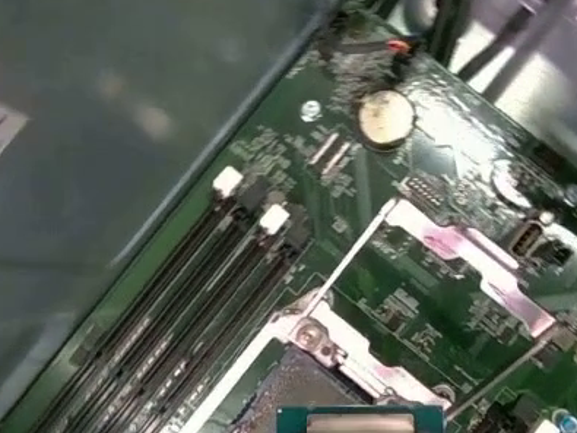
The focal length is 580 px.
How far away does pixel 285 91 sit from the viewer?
21.9cm

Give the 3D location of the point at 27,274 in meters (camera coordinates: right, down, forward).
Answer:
(-0.070, 0.016, 0.160)

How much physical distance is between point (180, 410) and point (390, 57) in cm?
15.0

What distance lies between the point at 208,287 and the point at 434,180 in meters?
0.091

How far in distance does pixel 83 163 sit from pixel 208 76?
47mm

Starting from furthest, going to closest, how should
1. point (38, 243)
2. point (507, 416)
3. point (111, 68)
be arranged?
point (507, 416) → point (38, 243) → point (111, 68)

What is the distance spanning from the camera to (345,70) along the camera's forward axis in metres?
0.218

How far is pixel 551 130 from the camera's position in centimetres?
22.3

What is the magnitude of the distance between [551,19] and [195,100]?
149 millimetres

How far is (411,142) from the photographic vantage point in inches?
8.39

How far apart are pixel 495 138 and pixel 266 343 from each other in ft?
0.368

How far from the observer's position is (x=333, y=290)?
209 mm

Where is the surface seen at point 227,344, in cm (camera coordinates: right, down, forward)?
(-2.2, 4.6, 20.8)

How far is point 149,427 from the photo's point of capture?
0.207 metres

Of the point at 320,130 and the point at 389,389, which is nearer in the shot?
the point at 389,389

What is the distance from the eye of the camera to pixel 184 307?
0.210m

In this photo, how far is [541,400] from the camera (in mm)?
198

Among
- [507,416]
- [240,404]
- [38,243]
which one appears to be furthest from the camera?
[240,404]

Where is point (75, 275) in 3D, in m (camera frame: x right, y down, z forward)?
(-0.067, 0.019, 0.187)

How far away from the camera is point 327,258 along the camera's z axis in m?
0.210

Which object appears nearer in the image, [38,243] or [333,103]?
[38,243]

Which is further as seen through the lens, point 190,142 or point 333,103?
point 333,103

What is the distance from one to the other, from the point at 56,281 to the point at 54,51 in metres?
0.088
